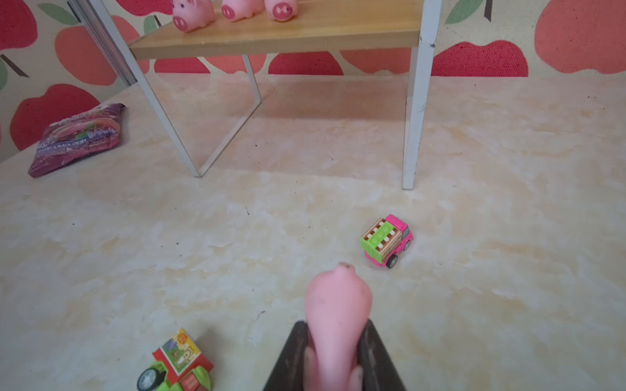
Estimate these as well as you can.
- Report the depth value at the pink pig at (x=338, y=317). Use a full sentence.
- The camera sees the pink pig at (x=338, y=317) at a depth of 82 mm.
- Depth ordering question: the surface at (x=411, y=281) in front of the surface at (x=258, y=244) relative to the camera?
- yes
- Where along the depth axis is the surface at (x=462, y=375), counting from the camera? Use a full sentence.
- The surface at (x=462, y=375) sits 177 mm from the camera.
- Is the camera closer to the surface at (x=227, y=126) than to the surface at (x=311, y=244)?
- no
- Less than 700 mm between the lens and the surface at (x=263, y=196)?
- yes
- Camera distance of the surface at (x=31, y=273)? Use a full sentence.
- From the look of it, the surface at (x=31, y=273) is 313 mm from the camera.
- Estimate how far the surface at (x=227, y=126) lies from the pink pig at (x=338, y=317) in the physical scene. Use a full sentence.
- The estimated distance from the surface at (x=227, y=126) to the pink pig at (x=338, y=317) is 440 mm.
